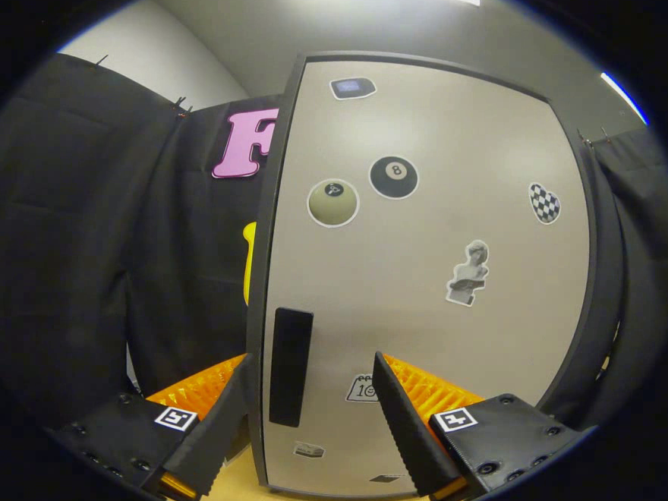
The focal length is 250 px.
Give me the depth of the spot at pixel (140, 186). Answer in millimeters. 666 millimetres
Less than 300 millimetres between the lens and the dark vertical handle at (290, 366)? yes
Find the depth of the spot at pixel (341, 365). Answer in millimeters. 201 millimetres
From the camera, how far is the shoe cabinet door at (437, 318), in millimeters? 193 millimetres
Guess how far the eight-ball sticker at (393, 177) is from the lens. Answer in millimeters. 206 millimetres
